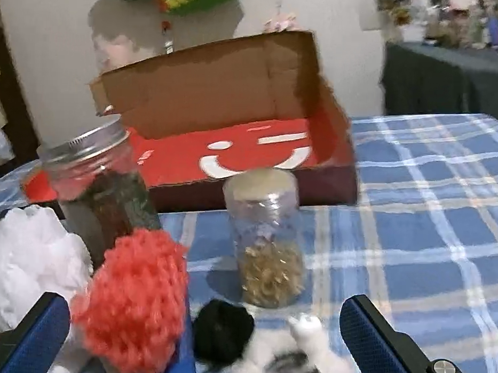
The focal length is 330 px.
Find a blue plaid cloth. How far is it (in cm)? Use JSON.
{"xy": [482, 253], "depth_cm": 16.8}
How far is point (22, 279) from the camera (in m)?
0.144
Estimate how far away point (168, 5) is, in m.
1.087
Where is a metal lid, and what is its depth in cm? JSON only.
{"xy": [105, 131], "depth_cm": 16.9}
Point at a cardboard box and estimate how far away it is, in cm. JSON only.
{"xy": [200, 109], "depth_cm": 51.7}
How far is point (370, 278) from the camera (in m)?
0.190
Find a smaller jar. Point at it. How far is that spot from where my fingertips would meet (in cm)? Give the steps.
Where the fingertips would meet: pixel (205, 293), depth ≈ 12.9 cm
Smaller jar: pixel (263, 205), depth ≈ 16.5 cm
Forward = object depth - fingertip depth = 16.5 - 12.9 = 3.6 cm
Right of the fingertips ≈ 3.0 cm
Down from the fingertips ≈ -3.5 cm
Total distance = sqrt(forward^2 + right^2 + down^2) = sqrt(3.6^2 + 3.0^2 + (-3.5)^2) = 5.8 cm
